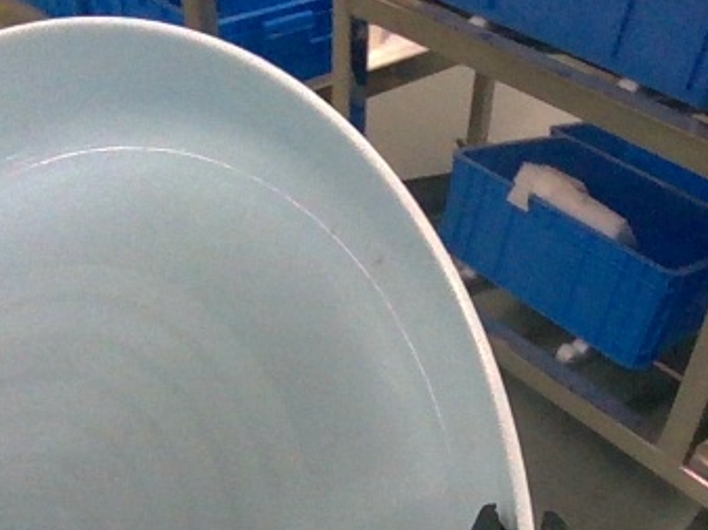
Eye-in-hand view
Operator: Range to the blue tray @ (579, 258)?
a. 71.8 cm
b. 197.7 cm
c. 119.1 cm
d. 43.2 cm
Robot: c
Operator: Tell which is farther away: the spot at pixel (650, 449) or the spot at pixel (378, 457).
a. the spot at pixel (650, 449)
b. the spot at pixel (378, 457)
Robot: a
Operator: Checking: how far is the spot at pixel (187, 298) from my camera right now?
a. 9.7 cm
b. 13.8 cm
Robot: b
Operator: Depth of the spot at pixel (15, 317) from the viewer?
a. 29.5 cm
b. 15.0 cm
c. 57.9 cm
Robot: b
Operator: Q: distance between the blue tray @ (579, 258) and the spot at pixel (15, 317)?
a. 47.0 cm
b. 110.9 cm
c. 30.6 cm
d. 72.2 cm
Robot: b
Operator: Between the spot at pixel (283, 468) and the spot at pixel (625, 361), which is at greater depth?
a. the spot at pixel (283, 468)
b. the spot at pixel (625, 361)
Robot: b
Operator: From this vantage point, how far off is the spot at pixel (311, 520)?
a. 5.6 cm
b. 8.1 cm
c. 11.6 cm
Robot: c
